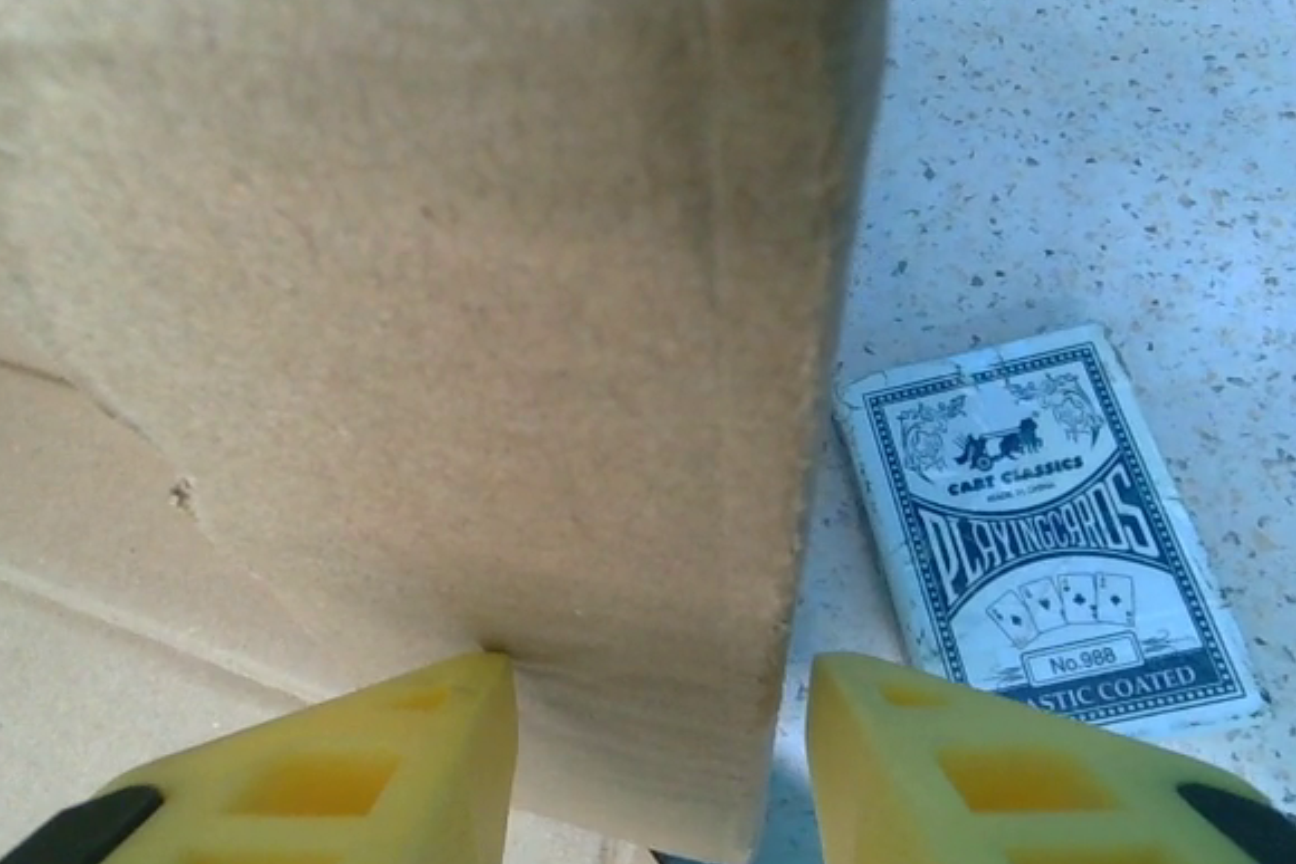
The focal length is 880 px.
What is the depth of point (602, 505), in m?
0.07
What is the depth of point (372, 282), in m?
0.06
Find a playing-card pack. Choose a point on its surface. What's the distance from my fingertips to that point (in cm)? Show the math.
Where the fingertips would meet: pixel (659, 695), depth: about 9.3 cm
Playing-card pack: pixel (1042, 557), depth: about 18.8 cm
Ahead = object depth - fingertip depth = 18.8 - 9.3 = 9.5 cm
Right of the fingertips: about 8.4 cm
Down from the fingertips: about 0.6 cm
Total distance = sqrt(ahead^2 + right^2 + down^2) = sqrt(9.5^2 + 8.4^2 + 0.6^2) = 12.7 cm
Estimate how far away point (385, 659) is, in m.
0.12
